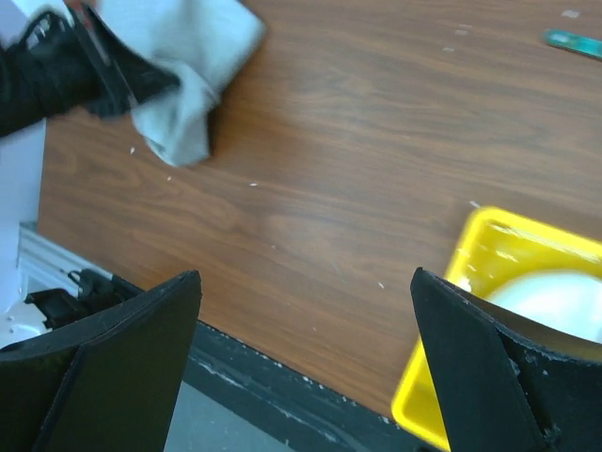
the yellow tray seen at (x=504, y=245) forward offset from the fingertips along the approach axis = 0.15 m
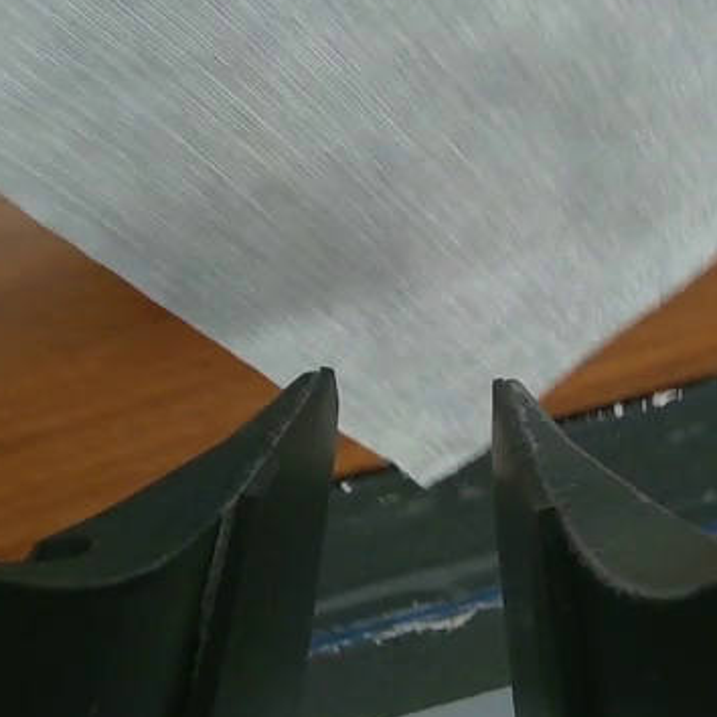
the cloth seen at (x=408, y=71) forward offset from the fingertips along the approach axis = 0.06 m
